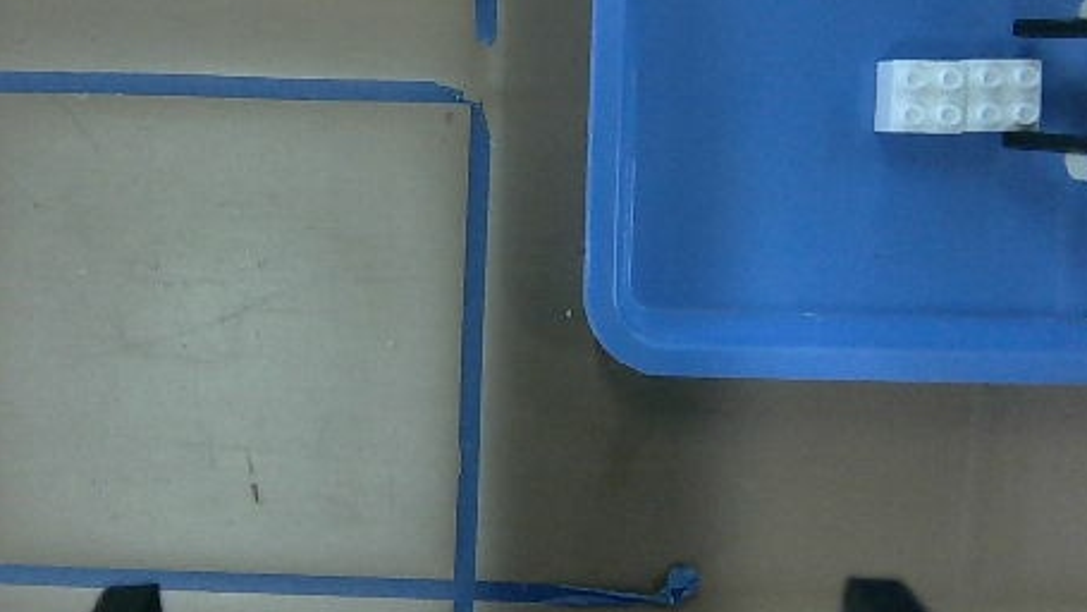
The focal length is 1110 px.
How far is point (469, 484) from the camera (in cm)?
53.2
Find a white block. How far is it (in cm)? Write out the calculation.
Location: (928, 96)
Endpoints: (877, 96), (1040, 96)
Apparent size = 1040 − 877 = 163 px
Physical size ≈ 6.9 cm
Distance from the camera = focal length × physical size / apparent size = 1110 × 6.9 / 163 = 47.0 cm
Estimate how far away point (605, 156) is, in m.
0.48
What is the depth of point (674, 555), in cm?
53.3
